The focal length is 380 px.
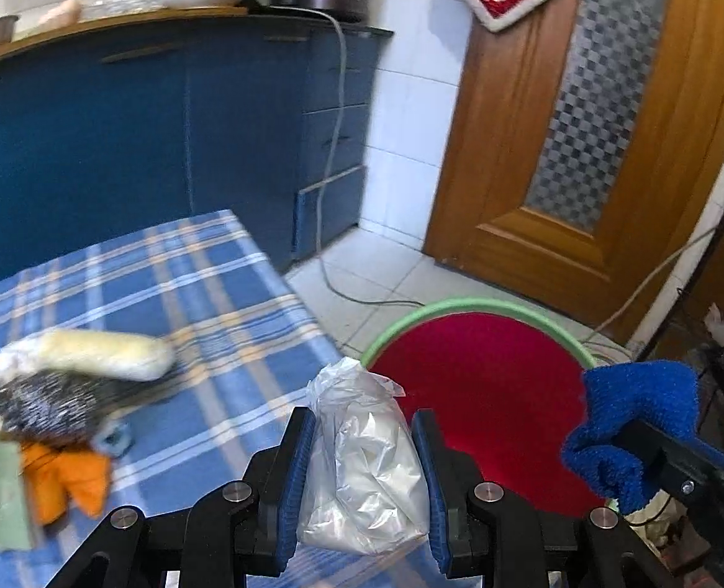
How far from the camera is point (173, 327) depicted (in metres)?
0.258

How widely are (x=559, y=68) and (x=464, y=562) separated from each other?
118.0 centimetres

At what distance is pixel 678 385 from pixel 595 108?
1.099 meters

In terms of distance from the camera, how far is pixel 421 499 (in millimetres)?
81

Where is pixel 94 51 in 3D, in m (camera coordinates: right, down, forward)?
(-0.413, -0.385, 0.396)

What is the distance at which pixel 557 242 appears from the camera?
1.124m

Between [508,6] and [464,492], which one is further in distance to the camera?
[508,6]

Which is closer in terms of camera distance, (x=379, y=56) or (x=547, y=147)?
(x=547, y=147)

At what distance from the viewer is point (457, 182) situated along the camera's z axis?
3.879ft

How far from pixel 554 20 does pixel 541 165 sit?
461 millimetres

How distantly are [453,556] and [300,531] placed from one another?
0.043m

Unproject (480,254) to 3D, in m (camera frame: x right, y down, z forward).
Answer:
(0.408, -0.138, 1.274)

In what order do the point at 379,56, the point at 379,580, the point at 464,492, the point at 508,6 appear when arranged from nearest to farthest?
the point at 464,492, the point at 379,580, the point at 508,6, the point at 379,56

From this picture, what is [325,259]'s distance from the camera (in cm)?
134.2

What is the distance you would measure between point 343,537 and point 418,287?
121.8cm

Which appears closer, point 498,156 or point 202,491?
point 202,491

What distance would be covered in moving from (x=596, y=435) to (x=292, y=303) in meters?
0.231

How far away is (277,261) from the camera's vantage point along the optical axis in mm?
1162

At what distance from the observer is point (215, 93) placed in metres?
0.666

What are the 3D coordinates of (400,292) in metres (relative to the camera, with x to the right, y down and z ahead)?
(0.126, -0.006, 1.246)

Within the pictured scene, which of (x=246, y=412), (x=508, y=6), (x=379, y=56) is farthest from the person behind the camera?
(x=379, y=56)

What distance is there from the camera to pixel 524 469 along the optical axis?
15.40 inches

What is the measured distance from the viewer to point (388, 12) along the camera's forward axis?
3.358ft
